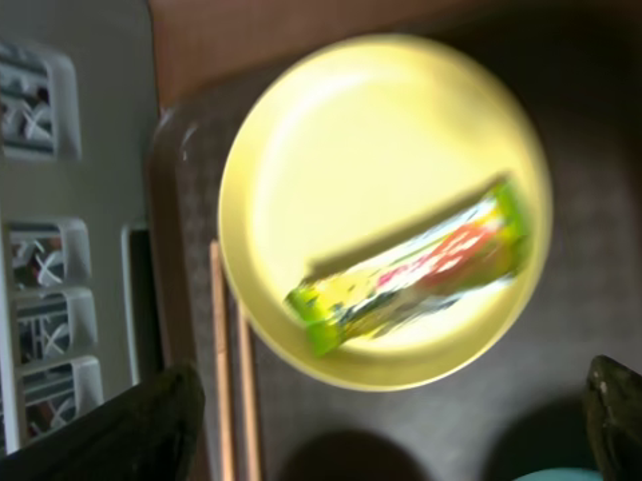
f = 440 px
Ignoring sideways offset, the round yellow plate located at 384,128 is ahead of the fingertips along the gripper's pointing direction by 6.7in.
